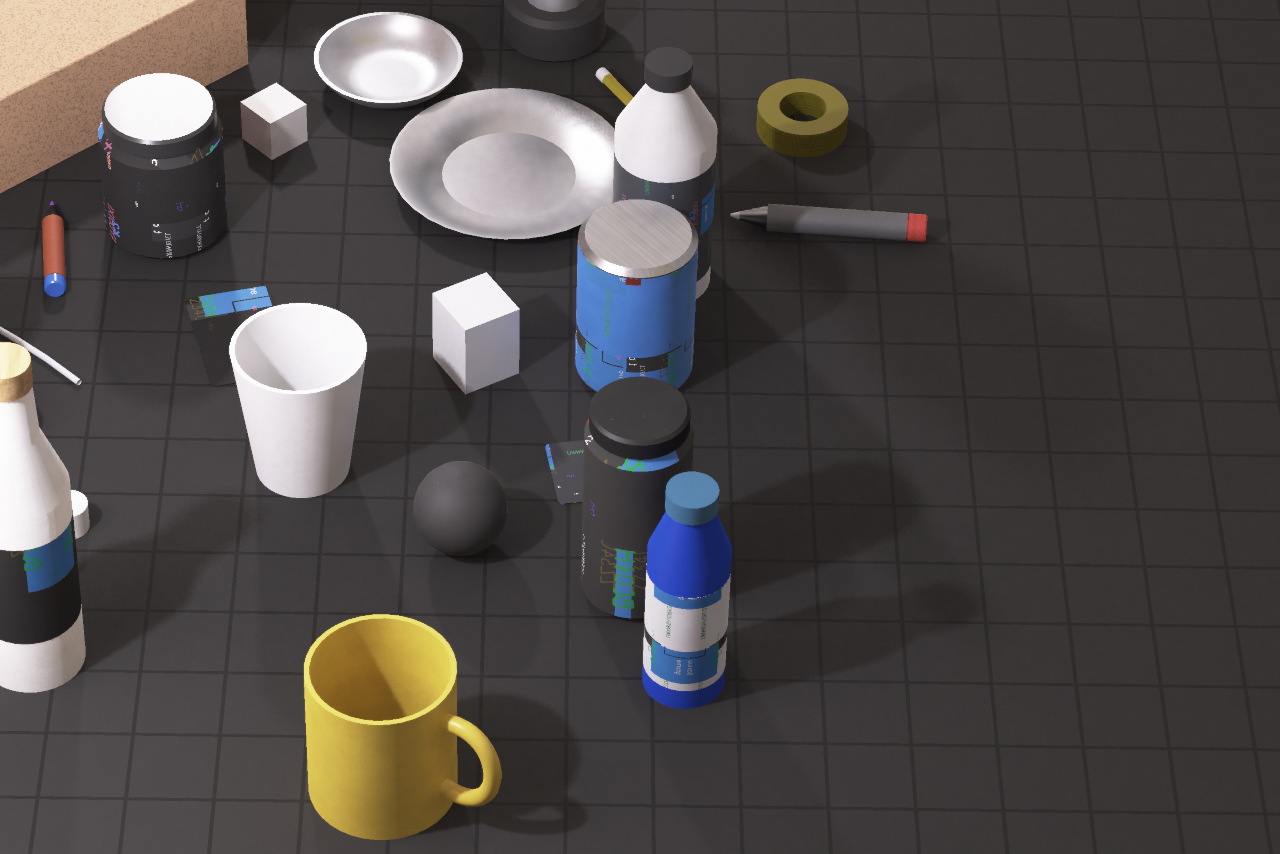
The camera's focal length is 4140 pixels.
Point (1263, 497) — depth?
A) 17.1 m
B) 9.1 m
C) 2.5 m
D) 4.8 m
C
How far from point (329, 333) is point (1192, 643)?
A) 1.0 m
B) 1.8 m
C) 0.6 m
C
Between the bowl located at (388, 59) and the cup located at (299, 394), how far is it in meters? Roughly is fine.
0.5 m.
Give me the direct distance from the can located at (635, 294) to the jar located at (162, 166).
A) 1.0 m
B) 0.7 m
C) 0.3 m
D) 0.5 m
C
